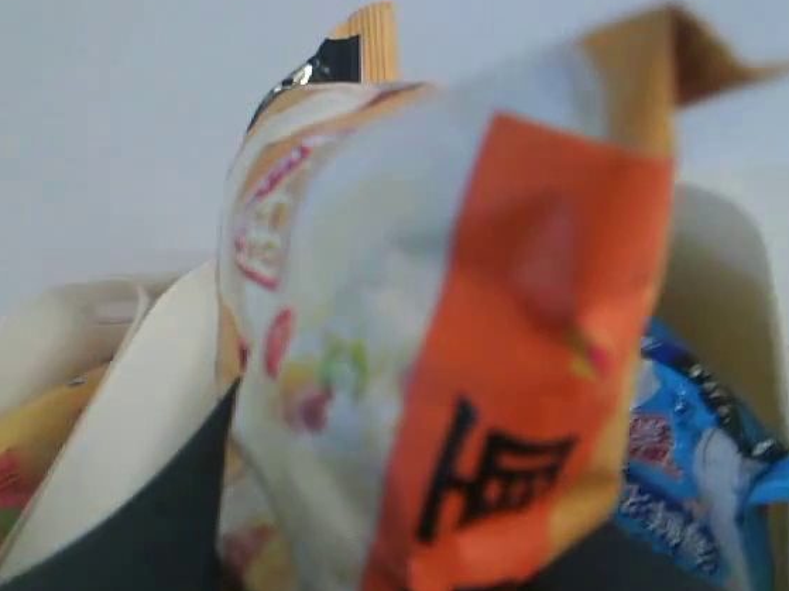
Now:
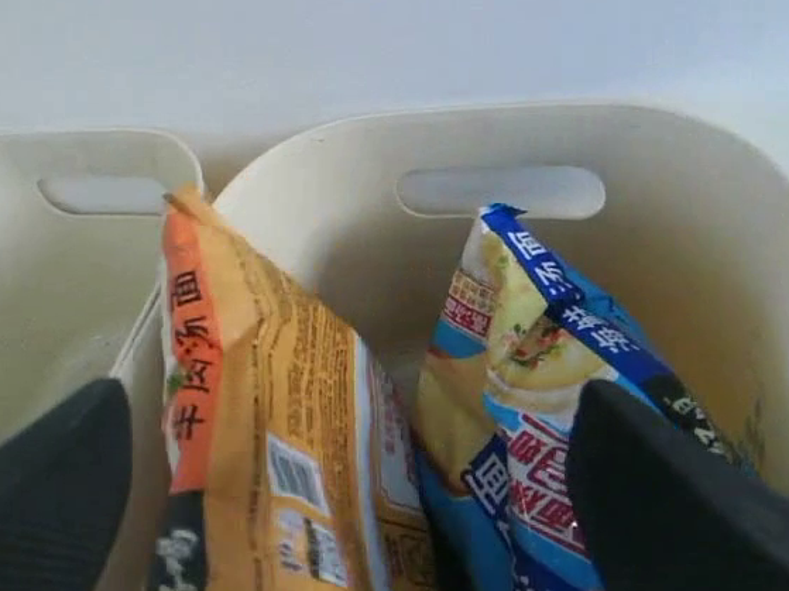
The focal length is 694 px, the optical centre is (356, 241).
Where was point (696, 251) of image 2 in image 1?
[727, 283]
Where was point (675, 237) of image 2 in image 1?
[712, 274]
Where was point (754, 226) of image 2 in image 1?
[753, 263]
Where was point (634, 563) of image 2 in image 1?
on the gripper
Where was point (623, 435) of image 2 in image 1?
on the gripper
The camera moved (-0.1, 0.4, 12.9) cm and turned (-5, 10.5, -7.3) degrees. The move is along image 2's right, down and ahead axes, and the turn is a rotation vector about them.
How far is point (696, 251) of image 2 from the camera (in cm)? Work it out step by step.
Same point in image 1: (727, 283)
Lens distortion: small
Without the rotation = (727, 283) rotated by (5, -10.5, 7.3) degrees = (572, 257)
Disparity in x = 572 - 696 = -124 px
Pixels from centre = 572 - 356 = 216 px
Depth = (focal length * move right - pixels from centre * move ahead) / disparity = (694 * (-0.1) - 216 * 12.9) / (-124) = (-69.4 - 2786.4) / (-124) = -2855.8 / (-124) = 23.0 cm
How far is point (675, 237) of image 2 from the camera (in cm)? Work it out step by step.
Same point in image 1: (712, 274)
Lens distortion: small
Without the rotation = (712, 274) rotated by (5, -10.5, 7.3) degrees = (560, 247)
Disparity in x = 560 - 675 = -115 px
Pixels from centre = 560 - 356 = 204 px
Depth = (focal length * move right - pixels from centre * move ahead) / disparity = (694 * (-0.1) - 204 * 12.9) / (-115) = (-69.4 - 2631.6) / (-115) = -2701 / (-115) = 23.5 cm
